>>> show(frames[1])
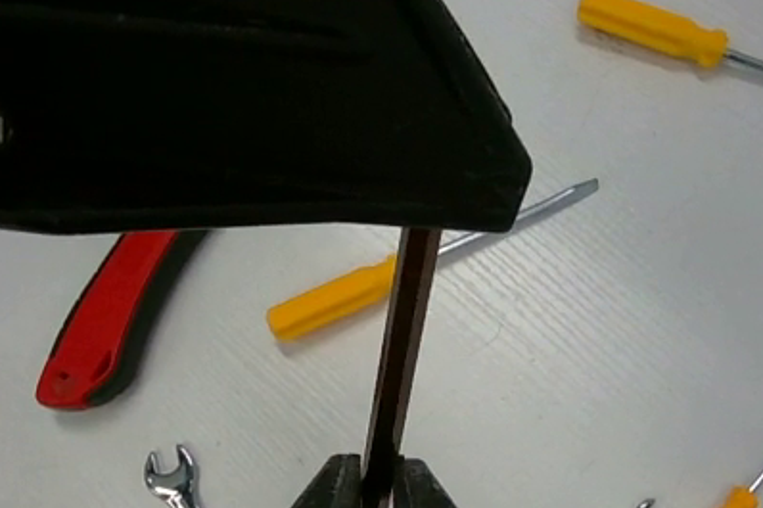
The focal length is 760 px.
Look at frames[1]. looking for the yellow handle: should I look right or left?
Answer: right
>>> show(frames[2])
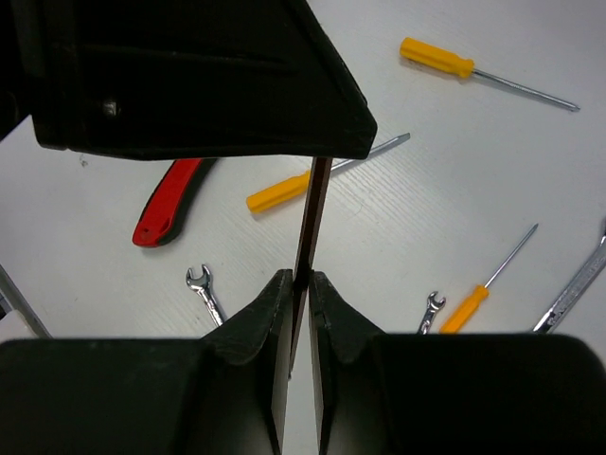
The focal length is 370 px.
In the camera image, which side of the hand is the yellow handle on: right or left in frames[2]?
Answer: right
